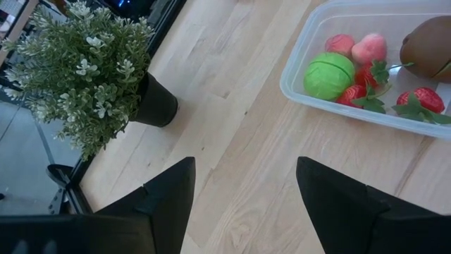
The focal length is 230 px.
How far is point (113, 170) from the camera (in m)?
0.451
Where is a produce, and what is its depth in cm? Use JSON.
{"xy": [368, 50], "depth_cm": 23.2}
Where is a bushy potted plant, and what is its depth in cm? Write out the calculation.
Position in the image: (83, 81)
Opposite edges: (26, 98), (147, 47)
Size in pixels = sqrt((147 - 26)**2 + (98 - 47)**2) = 131 px
True size ~ 15.2 cm
Distance = focal length * true size / size in pixels = 230 * 15.2 / 131 = 26.7 cm
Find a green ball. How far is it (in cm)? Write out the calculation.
Position in the image: (331, 70)
Opposite edges: (308, 66), (348, 86)
Size in pixels = sqrt((348 - 308)**2 + (86 - 66)**2) = 45 px
True size ~ 4.7 cm
Distance = focal length * true size / size in pixels = 230 * 4.7 / 45 = 24.0 cm
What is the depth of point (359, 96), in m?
0.223
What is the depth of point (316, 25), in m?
0.252
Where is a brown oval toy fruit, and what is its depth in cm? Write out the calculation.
Position in the image: (426, 44)
Opposite edges: (425, 22), (425, 77)
Size in pixels = 77 - 22 = 55 px
True size ~ 4.7 cm
Distance = focal length * true size / size in pixels = 230 * 4.7 / 55 = 19.7 cm
